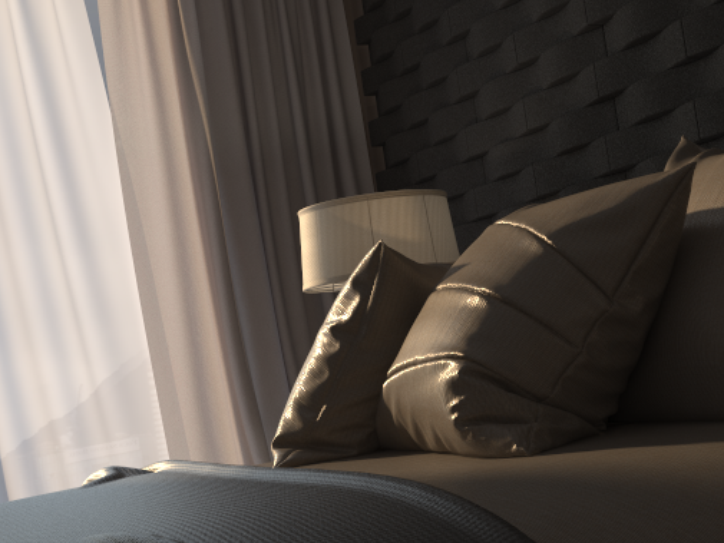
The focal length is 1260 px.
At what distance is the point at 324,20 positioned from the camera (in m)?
4.91

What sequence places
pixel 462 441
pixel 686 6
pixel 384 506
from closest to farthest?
pixel 384 506 < pixel 462 441 < pixel 686 6

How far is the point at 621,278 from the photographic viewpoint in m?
1.88

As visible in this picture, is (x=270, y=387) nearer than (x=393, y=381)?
No

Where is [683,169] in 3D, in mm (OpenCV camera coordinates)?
(481, -152, 1861)

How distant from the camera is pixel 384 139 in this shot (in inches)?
187

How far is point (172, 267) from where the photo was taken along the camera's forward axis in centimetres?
450

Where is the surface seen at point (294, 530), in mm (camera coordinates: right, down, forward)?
(-68, 264, 1290)

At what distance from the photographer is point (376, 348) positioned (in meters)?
2.27

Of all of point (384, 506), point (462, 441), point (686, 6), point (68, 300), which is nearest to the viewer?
point (384, 506)

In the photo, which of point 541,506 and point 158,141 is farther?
point 158,141

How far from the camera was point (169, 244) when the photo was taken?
14.8 feet

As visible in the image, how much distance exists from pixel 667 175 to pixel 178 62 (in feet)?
9.86

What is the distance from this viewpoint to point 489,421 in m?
1.84

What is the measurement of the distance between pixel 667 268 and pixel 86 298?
9.34 feet

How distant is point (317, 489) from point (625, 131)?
6.45 ft

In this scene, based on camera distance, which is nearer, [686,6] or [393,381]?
[393,381]

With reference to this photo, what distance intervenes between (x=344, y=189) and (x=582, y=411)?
3029 mm

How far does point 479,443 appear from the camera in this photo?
5.97 ft

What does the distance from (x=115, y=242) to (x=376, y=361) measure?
235 cm

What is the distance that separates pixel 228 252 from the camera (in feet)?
15.0

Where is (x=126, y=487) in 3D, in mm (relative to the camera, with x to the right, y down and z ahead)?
(-388, 358, 2119)

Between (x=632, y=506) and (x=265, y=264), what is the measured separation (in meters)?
3.36
